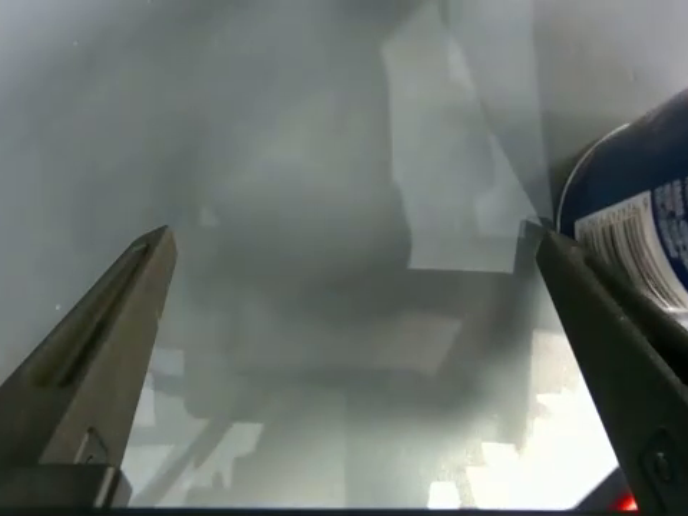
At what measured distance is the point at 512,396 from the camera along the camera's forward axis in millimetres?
142

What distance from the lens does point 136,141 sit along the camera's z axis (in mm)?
152

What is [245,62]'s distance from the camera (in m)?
0.152

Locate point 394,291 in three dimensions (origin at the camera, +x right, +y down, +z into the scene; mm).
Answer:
(15, 11, 145)

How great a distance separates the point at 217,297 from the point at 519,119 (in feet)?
0.359

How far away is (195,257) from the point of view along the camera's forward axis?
148 millimetres

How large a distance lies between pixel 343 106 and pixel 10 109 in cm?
11.4

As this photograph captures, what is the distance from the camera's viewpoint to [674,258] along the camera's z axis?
0.099 meters

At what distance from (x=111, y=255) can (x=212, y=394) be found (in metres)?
0.056

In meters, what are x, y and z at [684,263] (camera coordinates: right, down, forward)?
(0.068, 0.001, 0.096)

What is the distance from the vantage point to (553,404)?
14.2 cm

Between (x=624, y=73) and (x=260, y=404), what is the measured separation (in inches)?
5.96

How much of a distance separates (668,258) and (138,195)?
0.146 m

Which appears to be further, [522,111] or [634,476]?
[522,111]

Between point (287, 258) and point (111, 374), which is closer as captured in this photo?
point (111, 374)

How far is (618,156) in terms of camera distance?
118 mm

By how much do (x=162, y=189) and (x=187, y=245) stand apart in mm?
20

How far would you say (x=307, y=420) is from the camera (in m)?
0.143

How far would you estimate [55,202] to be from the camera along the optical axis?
0.498 feet

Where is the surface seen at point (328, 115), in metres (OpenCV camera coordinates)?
(-0.005, -0.045, 0.149)

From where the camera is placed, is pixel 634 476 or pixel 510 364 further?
pixel 510 364
